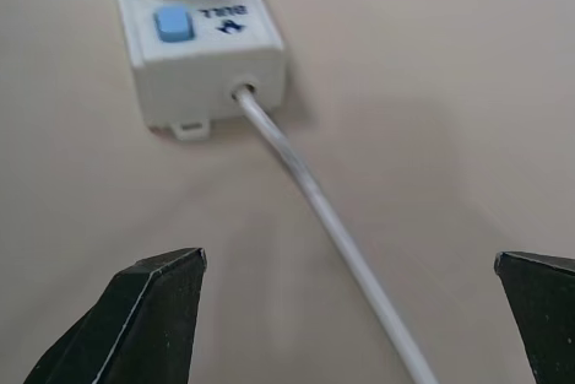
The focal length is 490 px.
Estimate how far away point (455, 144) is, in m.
0.218
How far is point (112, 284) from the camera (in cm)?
7.5
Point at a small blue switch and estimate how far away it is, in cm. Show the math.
Pixel: (174, 23)
Edge pixels: (155, 27), (192, 21)
Size in pixels = √((192 - 155)² + (27 - 21)²) = 37 px
Real size ≈ 1.3 cm
Depth = focal length × real size / size in pixels = 490 × 1.3 / 37 = 17.2 cm
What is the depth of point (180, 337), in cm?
8.6
